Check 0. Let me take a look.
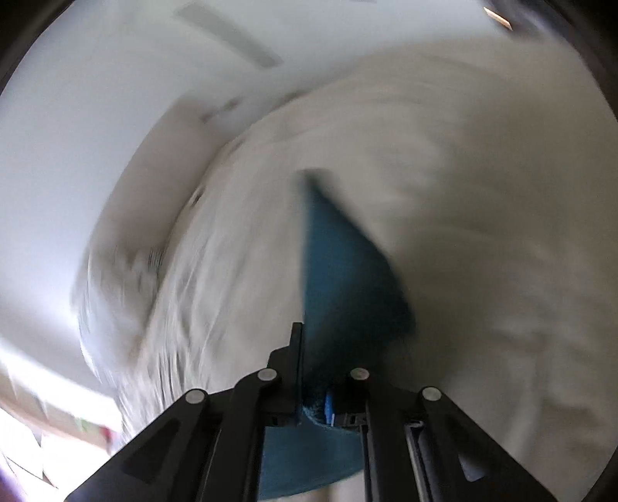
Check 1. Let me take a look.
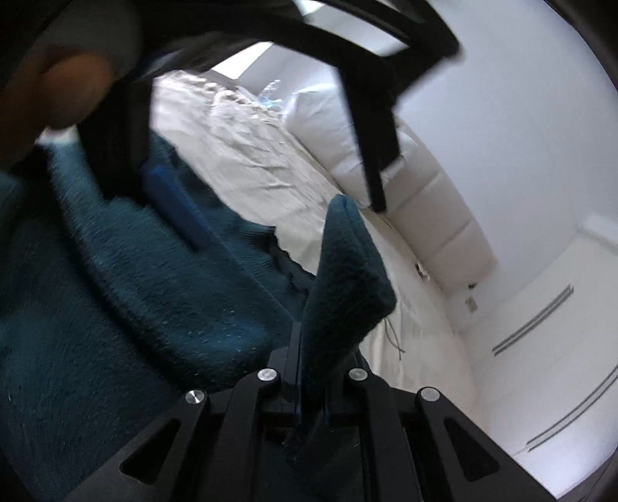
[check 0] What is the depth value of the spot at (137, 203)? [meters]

That's 1.50 m.

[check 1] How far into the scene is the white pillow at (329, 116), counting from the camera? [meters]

Looks like 0.97 m.

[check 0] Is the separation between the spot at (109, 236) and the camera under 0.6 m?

nope

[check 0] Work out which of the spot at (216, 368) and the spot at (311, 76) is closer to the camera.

The spot at (216, 368) is in front.

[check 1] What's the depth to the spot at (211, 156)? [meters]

Around 0.35 m.

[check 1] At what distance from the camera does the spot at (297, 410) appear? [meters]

Depth: 0.07 m.

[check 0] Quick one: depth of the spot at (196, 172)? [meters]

I'd say 1.80 m.

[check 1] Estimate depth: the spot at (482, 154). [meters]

Around 1.56 m.

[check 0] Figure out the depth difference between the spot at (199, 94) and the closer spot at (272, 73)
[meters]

0.29 m behind.

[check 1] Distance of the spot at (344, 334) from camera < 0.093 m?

yep

